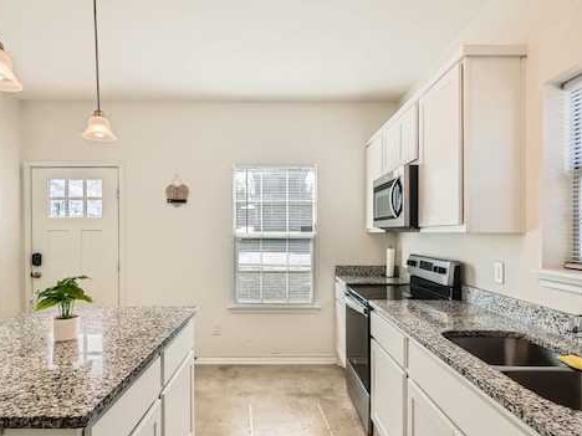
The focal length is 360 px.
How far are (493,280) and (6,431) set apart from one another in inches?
90.1

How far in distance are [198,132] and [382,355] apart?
289cm

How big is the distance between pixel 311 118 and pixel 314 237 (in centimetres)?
128

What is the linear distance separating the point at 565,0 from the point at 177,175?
10.8 feet

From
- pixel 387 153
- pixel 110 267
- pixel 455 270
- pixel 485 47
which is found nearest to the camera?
pixel 485 47

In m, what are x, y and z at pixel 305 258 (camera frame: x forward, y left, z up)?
(3.85, -0.15, -0.44)

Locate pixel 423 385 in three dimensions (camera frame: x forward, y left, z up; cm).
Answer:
(160, -58, -75)

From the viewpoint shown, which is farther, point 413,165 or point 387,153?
point 387,153

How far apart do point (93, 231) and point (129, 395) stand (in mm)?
3052

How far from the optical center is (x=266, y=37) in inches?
103

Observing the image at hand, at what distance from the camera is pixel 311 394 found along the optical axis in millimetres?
3056

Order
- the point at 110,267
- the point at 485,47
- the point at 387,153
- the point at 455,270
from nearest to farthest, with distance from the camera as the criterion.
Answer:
the point at 485,47
the point at 455,270
the point at 387,153
the point at 110,267

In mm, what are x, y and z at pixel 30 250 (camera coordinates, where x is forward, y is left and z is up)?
(3769, 2783, -348)

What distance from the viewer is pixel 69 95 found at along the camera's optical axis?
3.68 m

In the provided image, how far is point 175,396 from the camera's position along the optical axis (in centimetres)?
175

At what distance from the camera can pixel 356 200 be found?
3904 mm

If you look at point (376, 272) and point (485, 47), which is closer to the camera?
point (485, 47)

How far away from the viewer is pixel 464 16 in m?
2.43

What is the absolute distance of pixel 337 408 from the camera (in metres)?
2.82

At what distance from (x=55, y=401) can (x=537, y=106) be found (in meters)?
2.26

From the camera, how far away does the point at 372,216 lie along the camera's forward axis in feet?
11.5

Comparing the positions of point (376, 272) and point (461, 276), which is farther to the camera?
point (376, 272)

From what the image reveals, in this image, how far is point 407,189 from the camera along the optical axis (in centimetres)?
248
